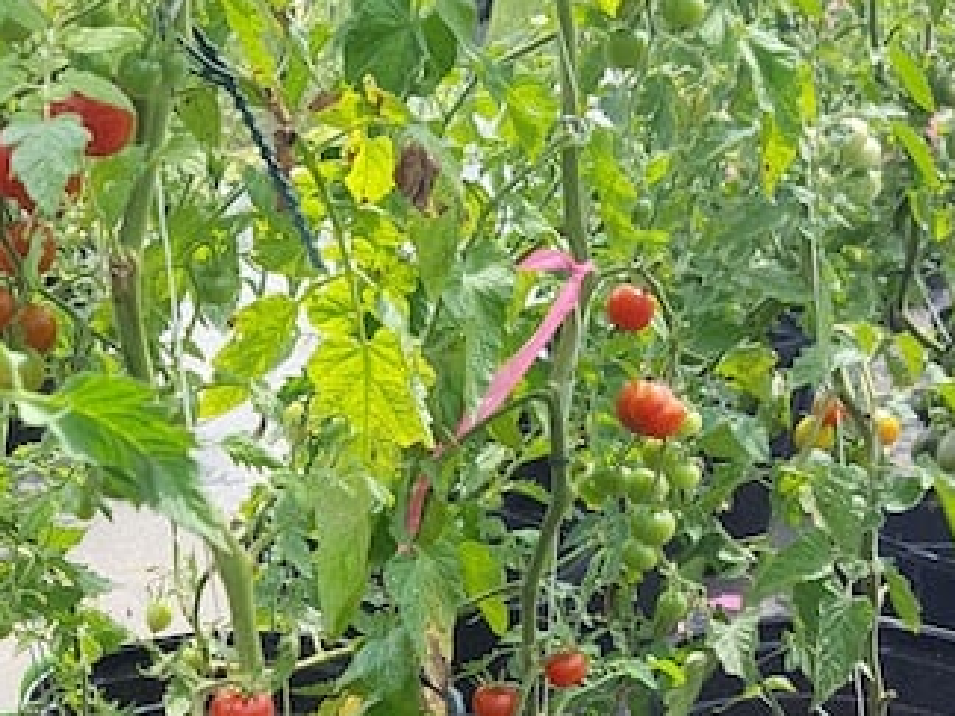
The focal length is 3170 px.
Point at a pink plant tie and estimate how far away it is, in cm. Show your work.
Pixel: (517, 360)
Opposite edges: (405, 531), (576, 260)
Size in pixels = sqrt((576 - 405)**2 + (531 - 260)**2) = 320 px
Real size ~ 17.7 cm
Depth = focal length * real size / size in pixels = 3170 * 17.7 / 320 = 175.3 cm
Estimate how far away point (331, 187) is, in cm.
170.9
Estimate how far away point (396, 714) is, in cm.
175.1
